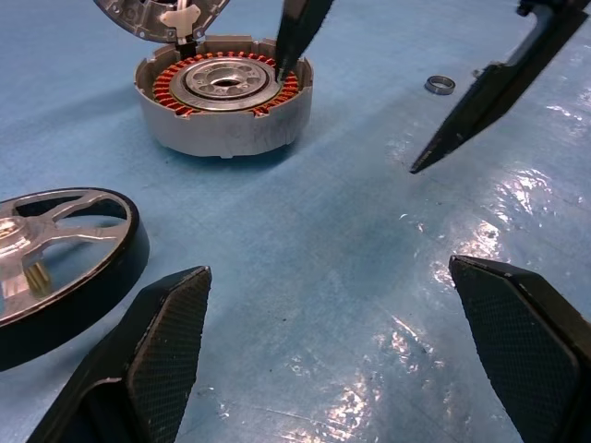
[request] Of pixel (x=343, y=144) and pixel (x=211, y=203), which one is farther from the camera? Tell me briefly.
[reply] Between pixel (x=343, y=144) and pixel (x=211, y=203), the one that lies farther from the camera is pixel (x=343, y=144).
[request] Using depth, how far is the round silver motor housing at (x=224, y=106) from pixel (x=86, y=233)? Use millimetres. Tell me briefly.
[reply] The straight-line distance between the round silver motor housing at (x=224, y=106) and pixel (x=86, y=233) is 79 mm.
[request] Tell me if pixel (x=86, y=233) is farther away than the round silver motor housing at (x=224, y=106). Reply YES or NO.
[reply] NO
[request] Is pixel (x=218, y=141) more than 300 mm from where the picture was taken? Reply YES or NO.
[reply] NO
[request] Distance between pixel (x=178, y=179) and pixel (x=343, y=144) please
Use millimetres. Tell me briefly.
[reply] The Euclidean distance from pixel (x=178, y=179) to pixel (x=343, y=144) measures 90 mm.
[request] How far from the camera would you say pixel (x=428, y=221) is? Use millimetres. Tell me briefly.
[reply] The distance from the camera to pixel (x=428, y=221) is 168 mm.
